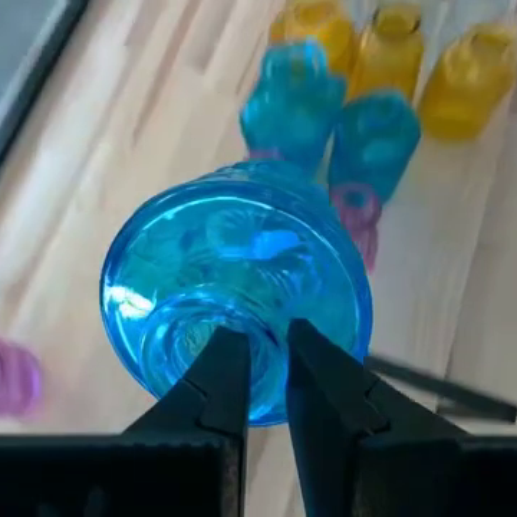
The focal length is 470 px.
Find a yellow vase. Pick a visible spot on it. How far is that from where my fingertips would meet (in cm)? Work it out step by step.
Where the fingertips would meet: pixel (271, 343), depth ≈ 11.0 cm
Yellow vase: pixel (473, 78), depth ≈ 35.9 cm
Ahead = object depth - fingertip depth = 35.9 - 11.0 = 24.9 cm
Right of the fingertips ≈ 18.0 cm
Down from the fingertips ≈ -16.3 cm
Total distance = √(ahead² + right² + down²) = √(24.9² + 18.0² + (-16.3)²) = 34.8 cm
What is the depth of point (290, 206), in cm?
11.3
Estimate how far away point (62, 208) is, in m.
0.505
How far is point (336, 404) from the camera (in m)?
0.070
